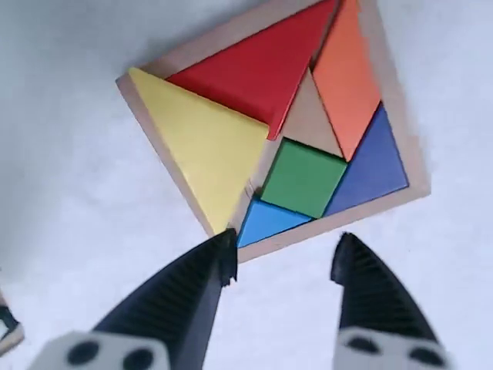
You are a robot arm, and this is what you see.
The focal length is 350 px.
Q1. Say the depth of the green square located at (305, 173). Measure in inches. Round it.
A1. 7

Q2. How far is the dark blue triangle located at (373, 173) from where the picture was taken (inches)? Round it.
A2. 7

